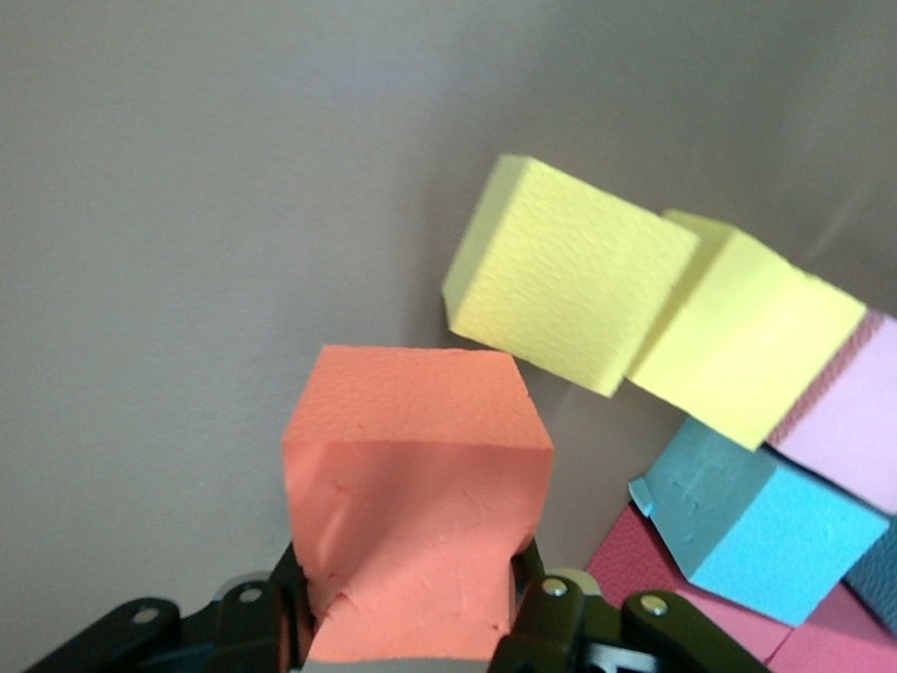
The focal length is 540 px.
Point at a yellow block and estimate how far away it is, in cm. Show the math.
Pixel: (565, 272)
Edge pixels: (524, 360), (601, 193)
Apparent span = √((601 − 524)² + (360 − 193)²) = 184 px
True span ≈ 5.6 cm
Depth = focal length × true span / apparent span = 540 × 5.6 / 184 = 16.4 cm
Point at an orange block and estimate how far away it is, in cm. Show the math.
Pixel: (418, 452)
Edge pixels: (289, 504), (543, 504)
Apparent span = 543 − 289 = 254 px
True span ≈ 5.7 cm
Depth = focal length × true span / apparent span = 540 × 5.7 / 254 = 12.1 cm
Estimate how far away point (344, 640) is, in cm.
13.2
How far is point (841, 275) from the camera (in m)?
0.24
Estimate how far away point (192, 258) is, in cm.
22.6
